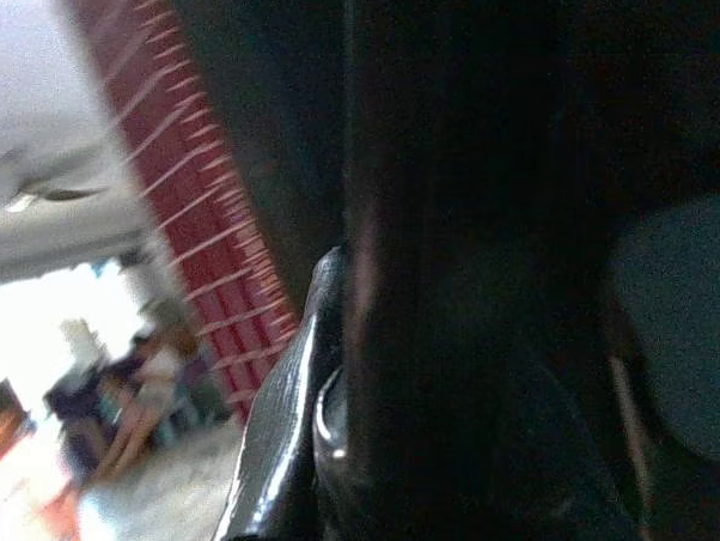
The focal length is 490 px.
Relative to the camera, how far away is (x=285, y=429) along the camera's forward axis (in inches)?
2.40

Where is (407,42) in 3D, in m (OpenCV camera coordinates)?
(0.005, -0.026, 0.054)

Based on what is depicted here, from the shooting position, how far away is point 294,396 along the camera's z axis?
0.064 metres

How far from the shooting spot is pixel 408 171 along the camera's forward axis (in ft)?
0.183

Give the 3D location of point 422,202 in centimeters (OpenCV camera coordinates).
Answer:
(0.7, -0.8, 5.6)

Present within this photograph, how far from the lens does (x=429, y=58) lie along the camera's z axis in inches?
2.12

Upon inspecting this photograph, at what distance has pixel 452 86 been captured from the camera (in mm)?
54

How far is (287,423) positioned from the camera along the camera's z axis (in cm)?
6.1

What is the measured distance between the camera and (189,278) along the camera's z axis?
2.062 feet

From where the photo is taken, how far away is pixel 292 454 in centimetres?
6.0

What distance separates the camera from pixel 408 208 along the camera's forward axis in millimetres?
56

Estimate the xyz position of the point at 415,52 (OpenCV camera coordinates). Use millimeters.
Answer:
(6, -25, 54)
